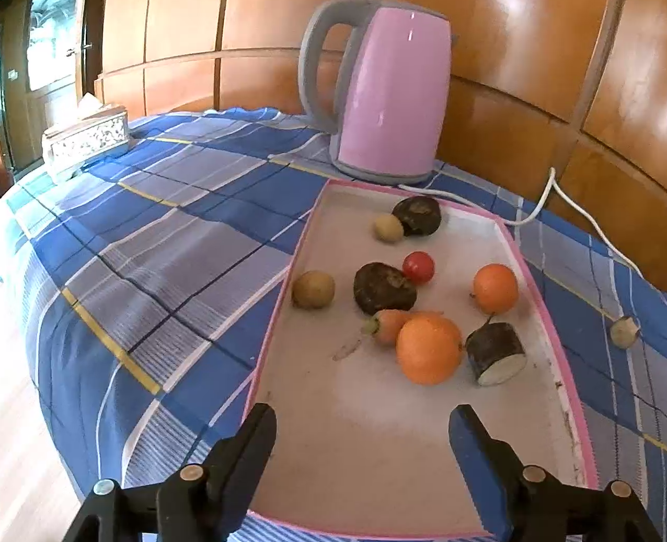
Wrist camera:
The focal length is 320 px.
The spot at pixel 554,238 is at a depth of 38.5 centimeters.
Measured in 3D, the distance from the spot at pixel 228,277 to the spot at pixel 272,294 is 4.1 centimeters.
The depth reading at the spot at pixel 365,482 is 13.3 centimeters.
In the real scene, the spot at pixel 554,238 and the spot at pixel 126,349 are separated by 51.3 centimeters, point to point.
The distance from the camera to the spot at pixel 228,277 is 24.1 centimeters.
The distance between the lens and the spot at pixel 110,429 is 14.6 centimeters.
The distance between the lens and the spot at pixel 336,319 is 21.5 centimeters.
